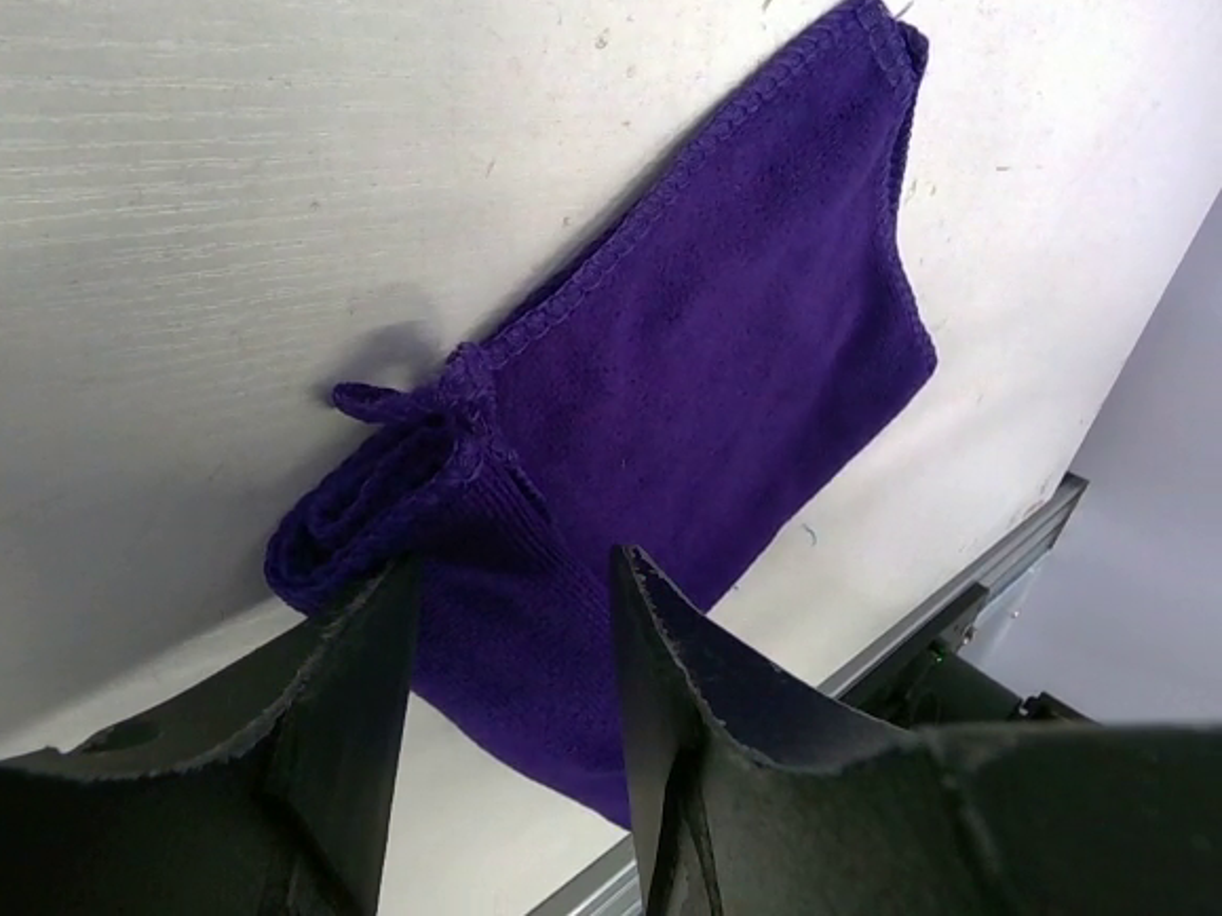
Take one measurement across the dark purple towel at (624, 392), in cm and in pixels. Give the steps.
Actual span ≈ 17.7 cm
Edge pixels: (421, 692), (885, 10)
Span in pixels = sqrt((885 - 421)^2 + (692 - 10)^2) = 825 px
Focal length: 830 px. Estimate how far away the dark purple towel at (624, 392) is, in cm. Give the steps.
Distance from the camera = focal length * actual span / span in pixels = 830 * 17.7 / 825 = 17.8 cm
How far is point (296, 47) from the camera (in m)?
0.10
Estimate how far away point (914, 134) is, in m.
0.22
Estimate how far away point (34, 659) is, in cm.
11.9
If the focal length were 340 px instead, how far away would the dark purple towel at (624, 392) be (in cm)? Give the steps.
Distance from the camera = focal length * actual span / span in pixels = 340 * 17.7 / 825 = 7.3 cm
